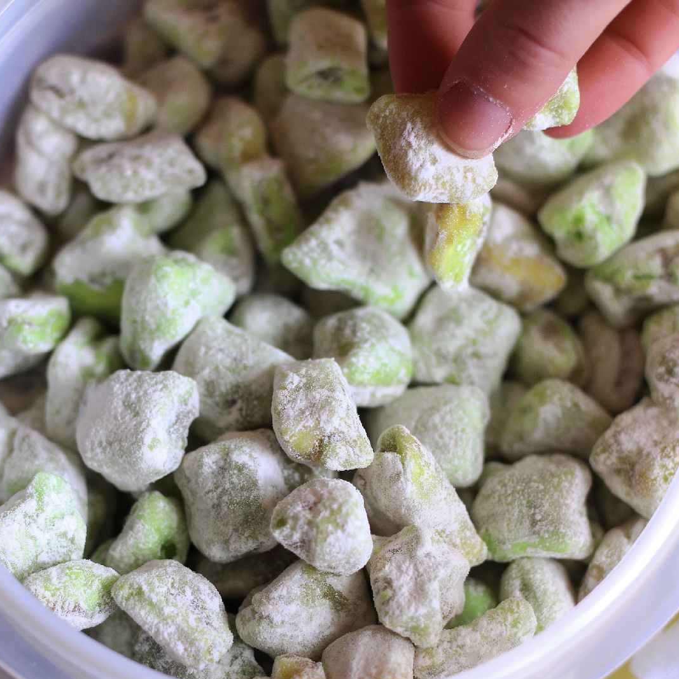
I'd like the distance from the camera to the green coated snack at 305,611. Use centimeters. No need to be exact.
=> It's about 20 centimeters away.
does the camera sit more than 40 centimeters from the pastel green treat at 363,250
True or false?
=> False
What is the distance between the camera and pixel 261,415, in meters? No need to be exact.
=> It's roughly 0.22 meters from the lens.
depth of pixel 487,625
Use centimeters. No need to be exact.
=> It's about 20 centimeters away.
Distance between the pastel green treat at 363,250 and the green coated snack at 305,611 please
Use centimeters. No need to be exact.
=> Roughly 7 centimeters.
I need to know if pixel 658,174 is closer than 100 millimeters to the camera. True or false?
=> False
